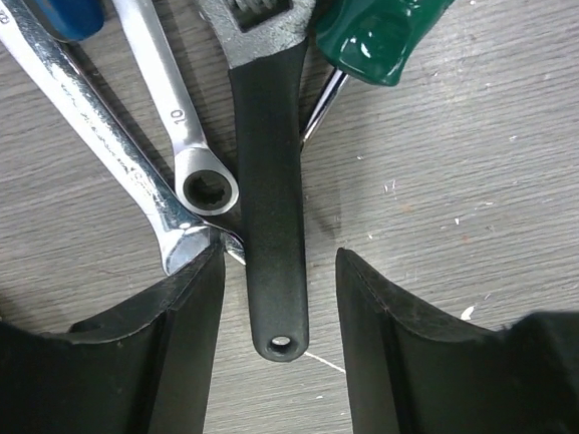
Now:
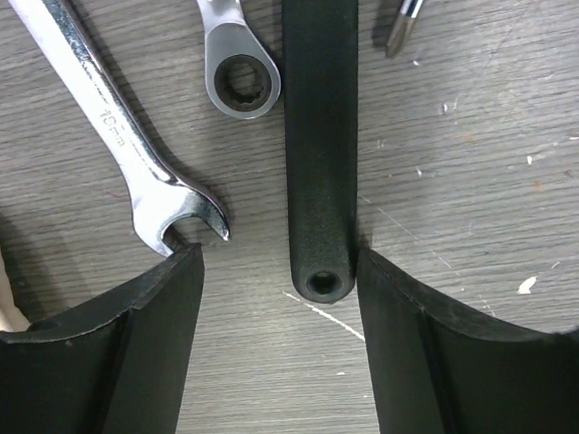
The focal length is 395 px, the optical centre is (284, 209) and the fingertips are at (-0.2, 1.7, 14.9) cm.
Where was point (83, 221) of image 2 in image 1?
[81, 294]
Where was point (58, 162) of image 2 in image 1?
[56, 250]
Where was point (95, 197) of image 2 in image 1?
[92, 275]
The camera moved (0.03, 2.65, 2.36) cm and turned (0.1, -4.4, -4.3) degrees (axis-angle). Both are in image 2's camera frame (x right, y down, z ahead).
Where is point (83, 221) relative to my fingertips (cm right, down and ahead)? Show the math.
Same point in image 1: (81, 294)
Lens distortion: small
Corrected for the turn = (81, 294) rotated by (-0.1, 4.4, 4.3) degrees = (112, 278)
Parallax in y = 278 - 221 = 57 px
Pixels from centre = 278 - 209 = 69 px
Depth = (focal length * move down - pixels from centre * move ahead) / parallax = (395 * 2.65 - 69 * 2.36) / 57 = (1046.75 - 162.84) / 57 = 883.91 / 57 = 15.5 cm
Right of the camera = (x - centre x) * depth / focal length = (83 - 284) * 15.5 / 395 = -7.9 cm
Down from the camera = (y - centre y) * depth / focal length = (221 - 209) * 15.5 / 395 = 0.5 cm
Offset = (right, down, depth) - fingertips = (-7.9, 0.5, 15.5) - (-0.2, 1.7, 14.9) = (-7.7, -1.2, 0.6) cm
Between the fingers? no
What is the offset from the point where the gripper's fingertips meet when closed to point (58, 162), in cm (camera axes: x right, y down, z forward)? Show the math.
Same point in image 1: (56, 250)
Lens distortion: small
Corrected for the turn = (56, 250) rotated by (-0.1, 4.4, 4.3) degrees = (92, 234)
Parallax in y = 234 - 162 = 72 px
Pixels from centre = 234 - 209 = 25 px
Depth = (focal length * move down - pixels from centre * move ahead) / parallax = (395 * 2.65 - 25 * 2.36) / 72 = (1046.75 - 59) / 72 = 987.75 / 72 = 13.7 cm
Right of the camera = (x - centre x) * depth / focal length = (58 - 284) * 13.7 / 395 = -7.8 cm
Down from the camera = (y - centre y) * depth / focal length = (162 - 209) * 13.7 / 395 = -1.6 cm
Offset = (right, down, depth) - fingertips = (-7.8, -1.6, 13.7) - (-0.2, 1.7, 14.9) = (-7.6, -3.3, -1.2) cm
Between the fingers? no
